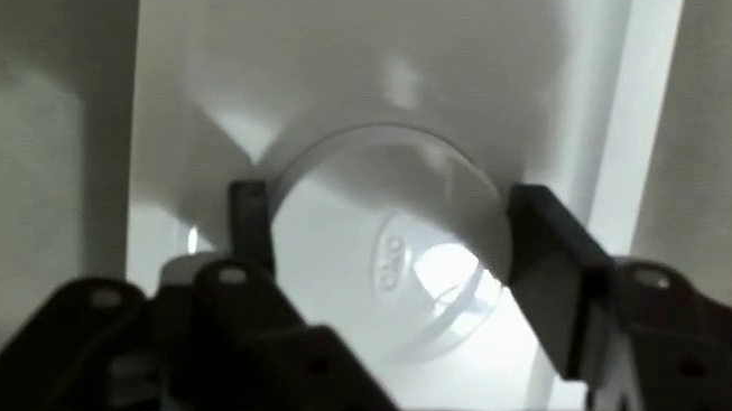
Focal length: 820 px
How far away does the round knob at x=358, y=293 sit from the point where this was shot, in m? 0.176
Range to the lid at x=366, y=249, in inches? 6.8
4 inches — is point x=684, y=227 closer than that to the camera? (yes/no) no
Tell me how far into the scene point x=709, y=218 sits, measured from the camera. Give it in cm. 22.3
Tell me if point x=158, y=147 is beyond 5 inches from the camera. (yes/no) yes
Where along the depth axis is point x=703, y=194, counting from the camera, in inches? 8.7
